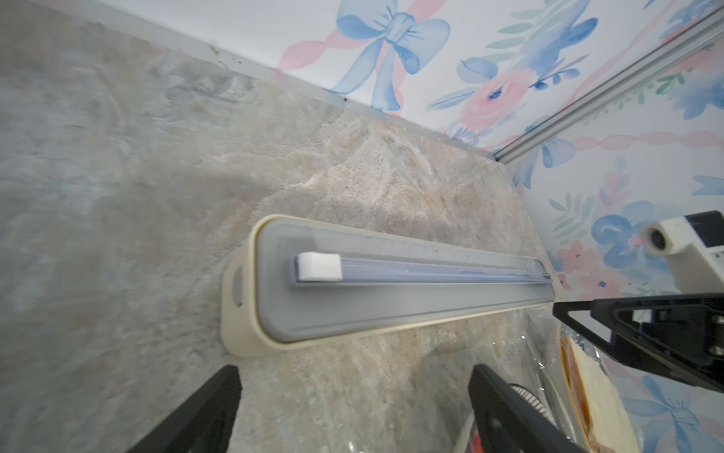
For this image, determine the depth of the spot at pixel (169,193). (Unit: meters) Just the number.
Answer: 0.142
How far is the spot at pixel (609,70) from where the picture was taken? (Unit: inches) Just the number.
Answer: 18.9
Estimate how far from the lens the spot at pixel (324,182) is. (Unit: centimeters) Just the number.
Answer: 21.9
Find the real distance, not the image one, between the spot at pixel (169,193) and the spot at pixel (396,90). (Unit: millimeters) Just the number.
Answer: 300
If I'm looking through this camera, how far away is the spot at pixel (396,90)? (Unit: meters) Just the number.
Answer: 0.342
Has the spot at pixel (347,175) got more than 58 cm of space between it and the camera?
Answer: Nope.
